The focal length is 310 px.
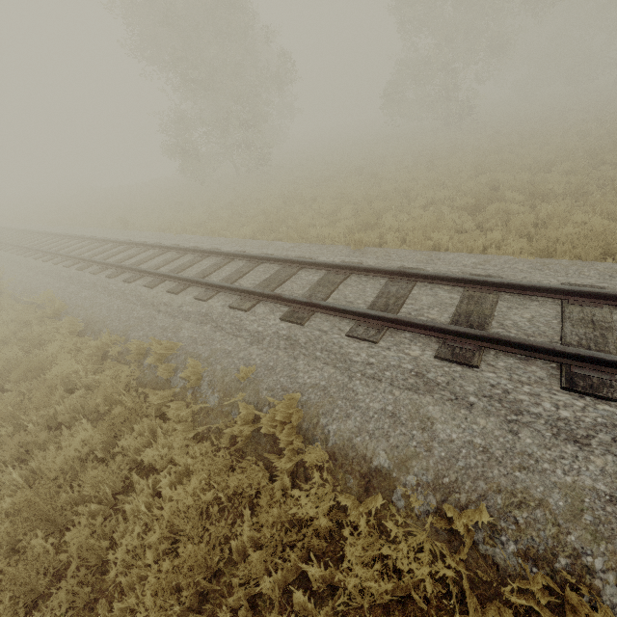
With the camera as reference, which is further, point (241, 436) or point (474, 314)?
point (474, 314)

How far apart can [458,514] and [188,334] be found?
17.2 ft

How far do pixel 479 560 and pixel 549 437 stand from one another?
1.43 meters

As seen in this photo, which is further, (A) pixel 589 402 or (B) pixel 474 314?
(B) pixel 474 314

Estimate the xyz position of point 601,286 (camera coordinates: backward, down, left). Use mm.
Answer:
(-4867, -342, -4616)

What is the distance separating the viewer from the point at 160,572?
306 centimetres

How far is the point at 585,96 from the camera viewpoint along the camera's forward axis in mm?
28500

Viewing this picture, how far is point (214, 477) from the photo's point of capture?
3766 mm

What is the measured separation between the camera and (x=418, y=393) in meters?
4.02

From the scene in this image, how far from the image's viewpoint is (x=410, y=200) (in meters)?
12.1

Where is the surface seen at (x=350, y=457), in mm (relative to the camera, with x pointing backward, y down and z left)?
(-3664, 1769, -498)

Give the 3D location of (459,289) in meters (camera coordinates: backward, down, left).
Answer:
(-5.57, -0.34, -2.73)

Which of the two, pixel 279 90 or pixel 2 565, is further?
pixel 279 90

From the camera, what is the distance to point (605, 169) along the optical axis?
11.1 meters

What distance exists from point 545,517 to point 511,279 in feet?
13.2

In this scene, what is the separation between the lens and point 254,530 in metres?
3.38

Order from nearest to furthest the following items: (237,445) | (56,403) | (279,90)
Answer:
1. (237,445)
2. (56,403)
3. (279,90)

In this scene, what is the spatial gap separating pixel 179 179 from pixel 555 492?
33801 millimetres

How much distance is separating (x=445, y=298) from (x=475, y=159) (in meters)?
13.3

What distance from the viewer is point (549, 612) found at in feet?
8.06

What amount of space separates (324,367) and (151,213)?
60.7ft

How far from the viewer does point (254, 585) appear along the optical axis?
9.66ft

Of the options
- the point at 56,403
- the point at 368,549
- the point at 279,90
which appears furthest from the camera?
the point at 279,90
